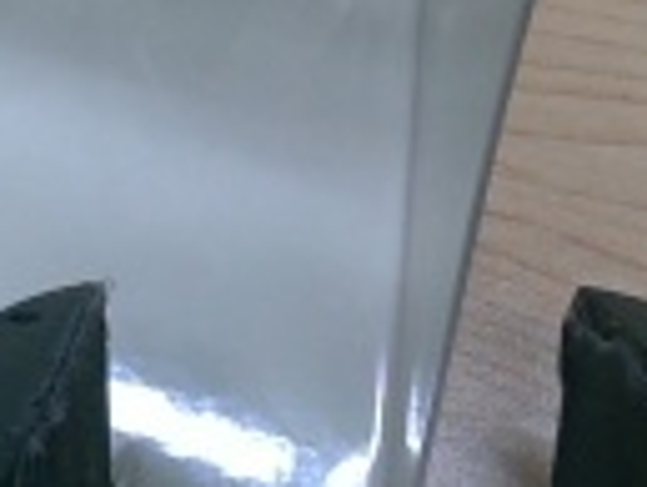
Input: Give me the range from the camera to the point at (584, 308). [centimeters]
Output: 9.5 cm
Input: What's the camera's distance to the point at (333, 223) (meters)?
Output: 0.128 m
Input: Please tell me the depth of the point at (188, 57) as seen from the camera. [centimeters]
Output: 14.1 cm
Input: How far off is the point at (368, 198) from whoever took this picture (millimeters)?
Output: 130 mm
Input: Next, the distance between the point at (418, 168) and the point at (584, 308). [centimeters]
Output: 4.3 cm
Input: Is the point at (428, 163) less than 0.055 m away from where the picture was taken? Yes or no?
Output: no
